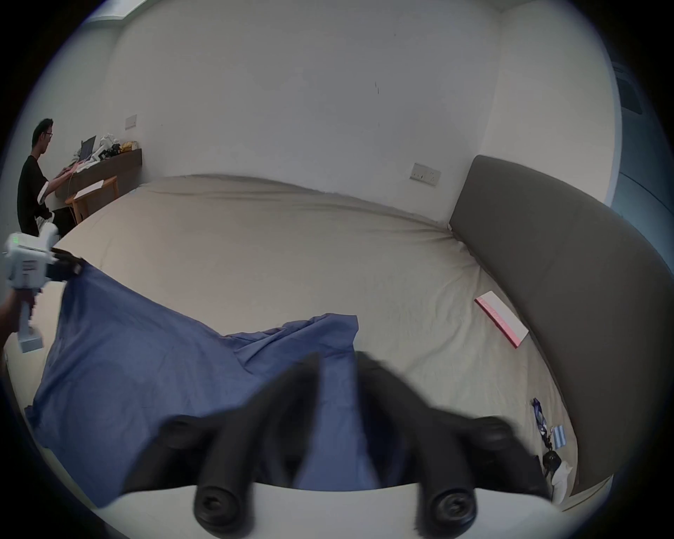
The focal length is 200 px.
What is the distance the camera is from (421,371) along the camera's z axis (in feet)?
1.044

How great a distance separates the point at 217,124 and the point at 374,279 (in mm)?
1222

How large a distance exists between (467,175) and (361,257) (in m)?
0.962

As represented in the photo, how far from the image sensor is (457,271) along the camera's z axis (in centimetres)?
65.9

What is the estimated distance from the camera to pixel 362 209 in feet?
3.089

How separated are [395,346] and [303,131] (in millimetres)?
1066

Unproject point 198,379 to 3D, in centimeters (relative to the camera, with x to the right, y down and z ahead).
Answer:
(-20.5, 16.2, 21.8)

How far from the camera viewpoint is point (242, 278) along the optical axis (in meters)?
0.415

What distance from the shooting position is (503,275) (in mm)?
628

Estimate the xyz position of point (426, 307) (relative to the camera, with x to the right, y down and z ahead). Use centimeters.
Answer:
(22.6, 9.4, 46.6)

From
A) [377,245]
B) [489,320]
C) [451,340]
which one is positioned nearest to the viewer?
[451,340]

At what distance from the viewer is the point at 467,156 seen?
34.87 inches

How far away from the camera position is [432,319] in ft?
1.425

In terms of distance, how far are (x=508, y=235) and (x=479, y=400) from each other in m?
0.686

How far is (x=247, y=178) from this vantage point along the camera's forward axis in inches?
39.89

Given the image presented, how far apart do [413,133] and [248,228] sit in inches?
37.51

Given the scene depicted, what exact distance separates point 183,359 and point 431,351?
45.6 cm

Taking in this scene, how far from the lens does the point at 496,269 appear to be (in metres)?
0.674

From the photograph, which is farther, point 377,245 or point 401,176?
point 401,176

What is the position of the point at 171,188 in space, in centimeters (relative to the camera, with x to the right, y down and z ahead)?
(-90.8, -44.7, 78.0)

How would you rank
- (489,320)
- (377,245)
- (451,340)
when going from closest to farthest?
(451,340) → (489,320) → (377,245)

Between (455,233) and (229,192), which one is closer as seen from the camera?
(229,192)

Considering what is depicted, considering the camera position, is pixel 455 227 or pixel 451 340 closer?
pixel 451 340
